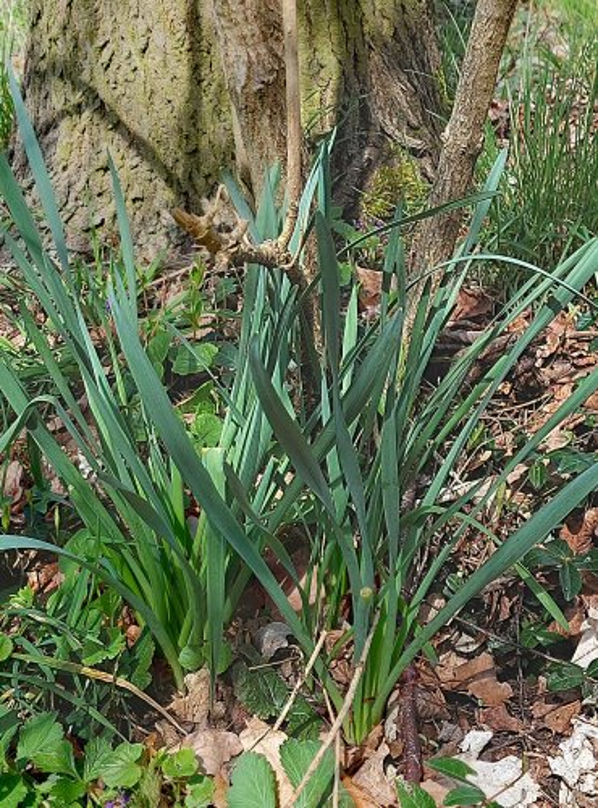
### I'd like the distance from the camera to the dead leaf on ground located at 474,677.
92.0 cm or so.

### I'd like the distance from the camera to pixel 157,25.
119.9 cm or so.

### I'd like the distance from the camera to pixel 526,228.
117.2 cm or so.

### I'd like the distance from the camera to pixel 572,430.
104.7 cm or so.

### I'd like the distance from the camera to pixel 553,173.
114.9 cm or so.

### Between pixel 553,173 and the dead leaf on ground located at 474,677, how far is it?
Somewhere around 43.9 cm.

